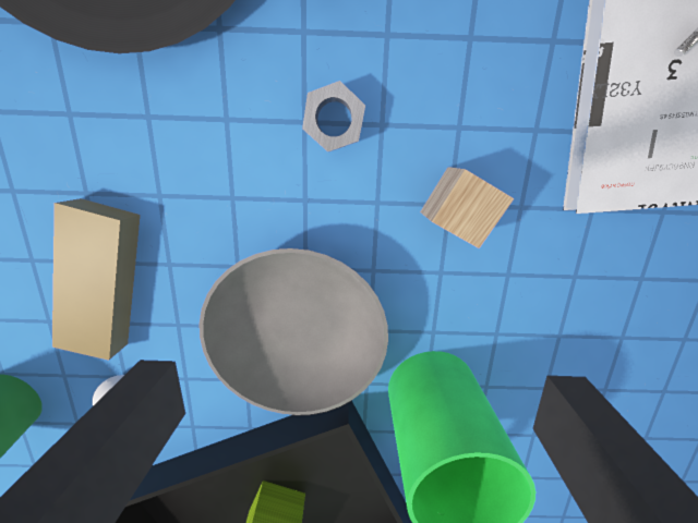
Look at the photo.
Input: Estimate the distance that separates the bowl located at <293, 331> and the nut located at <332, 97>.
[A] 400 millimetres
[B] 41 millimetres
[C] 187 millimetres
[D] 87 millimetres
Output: [C]
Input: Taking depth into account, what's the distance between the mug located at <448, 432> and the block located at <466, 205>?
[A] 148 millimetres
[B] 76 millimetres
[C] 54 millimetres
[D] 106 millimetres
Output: [A]
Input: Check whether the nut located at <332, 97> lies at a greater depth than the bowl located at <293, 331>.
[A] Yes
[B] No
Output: [B]
